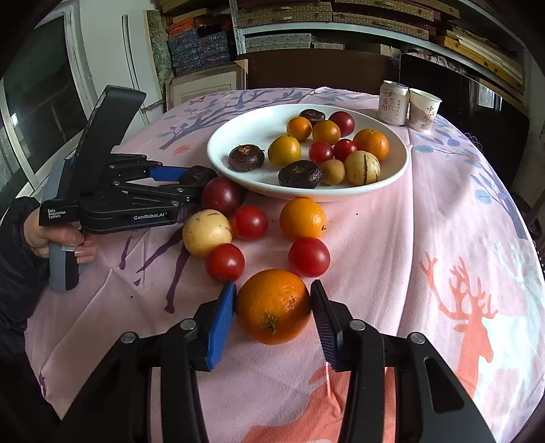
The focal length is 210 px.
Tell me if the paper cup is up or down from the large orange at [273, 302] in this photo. up
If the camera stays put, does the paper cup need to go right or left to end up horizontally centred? left
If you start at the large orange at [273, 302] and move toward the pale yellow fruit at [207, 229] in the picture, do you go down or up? up
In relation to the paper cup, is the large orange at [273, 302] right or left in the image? left
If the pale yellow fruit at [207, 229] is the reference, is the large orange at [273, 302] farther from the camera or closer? closer
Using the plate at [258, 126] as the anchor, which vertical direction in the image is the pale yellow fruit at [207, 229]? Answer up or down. down
